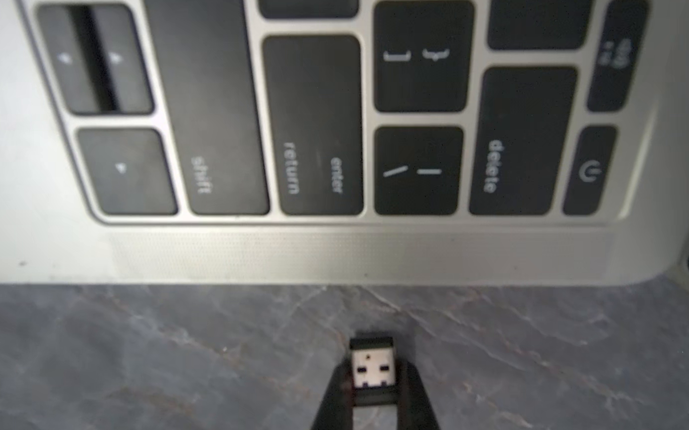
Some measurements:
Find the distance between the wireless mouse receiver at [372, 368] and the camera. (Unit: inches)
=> Approximately 4 in
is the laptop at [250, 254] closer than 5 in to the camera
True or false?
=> True
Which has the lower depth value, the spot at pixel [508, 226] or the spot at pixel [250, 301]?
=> The spot at pixel [508, 226]
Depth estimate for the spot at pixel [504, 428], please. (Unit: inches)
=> Approximately 4 in
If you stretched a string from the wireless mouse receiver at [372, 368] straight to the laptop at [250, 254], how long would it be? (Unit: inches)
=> Approximately 2 in
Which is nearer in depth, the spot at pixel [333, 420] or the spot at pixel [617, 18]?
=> The spot at pixel [617, 18]
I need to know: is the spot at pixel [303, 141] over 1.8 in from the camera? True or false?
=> True
